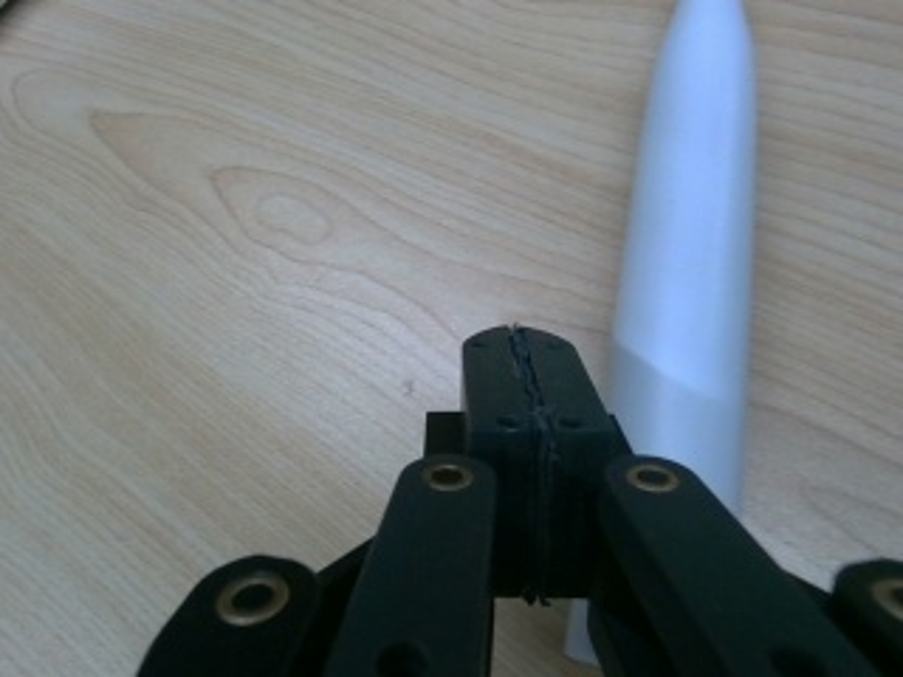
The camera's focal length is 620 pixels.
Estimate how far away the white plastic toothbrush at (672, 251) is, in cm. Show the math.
Real size ≈ 2.6 cm
Endpoints: (623, 249), (750, 256)
Size in the image = √((750 − 623)² + (256 − 249)²) = 127 px
Depth = focal length × real size / size in the image = 620 × 2.6 / 127 = 12.7 cm
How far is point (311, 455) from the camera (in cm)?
13.5
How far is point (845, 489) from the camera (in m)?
0.114
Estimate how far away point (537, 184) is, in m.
0.154
